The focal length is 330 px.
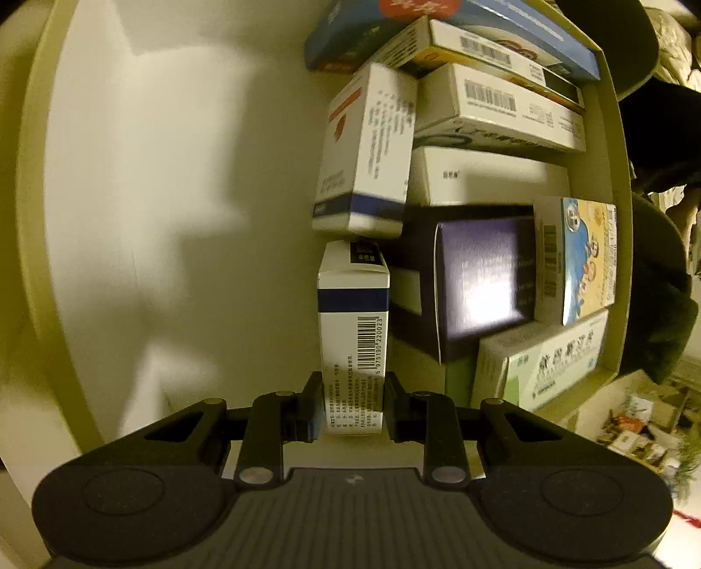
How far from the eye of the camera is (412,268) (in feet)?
0.461

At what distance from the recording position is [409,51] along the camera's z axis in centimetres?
11.5

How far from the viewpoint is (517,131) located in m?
0.133

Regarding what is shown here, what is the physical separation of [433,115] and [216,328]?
0.521 feet

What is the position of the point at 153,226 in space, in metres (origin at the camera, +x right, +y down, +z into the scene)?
(-0.108, -0.041, 0.150)

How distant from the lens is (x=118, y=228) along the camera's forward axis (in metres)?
0.141

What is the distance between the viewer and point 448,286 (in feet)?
0.425

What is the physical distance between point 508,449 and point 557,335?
3.97 inches

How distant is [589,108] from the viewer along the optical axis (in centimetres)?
14.6

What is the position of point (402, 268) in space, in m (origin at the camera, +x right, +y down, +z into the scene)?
(0.022, -0.016, 0.148)

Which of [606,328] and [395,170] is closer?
[395,170]

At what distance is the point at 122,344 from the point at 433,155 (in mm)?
192

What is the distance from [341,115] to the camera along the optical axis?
14.6cm

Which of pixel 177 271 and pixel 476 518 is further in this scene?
pixel 177 271

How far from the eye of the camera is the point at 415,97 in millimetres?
129

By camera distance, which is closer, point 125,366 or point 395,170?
point 395,170

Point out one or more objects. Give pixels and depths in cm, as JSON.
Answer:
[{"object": "white-and-blue carton", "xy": [352, 333], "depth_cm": 12.1}]

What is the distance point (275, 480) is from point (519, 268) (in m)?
0.139
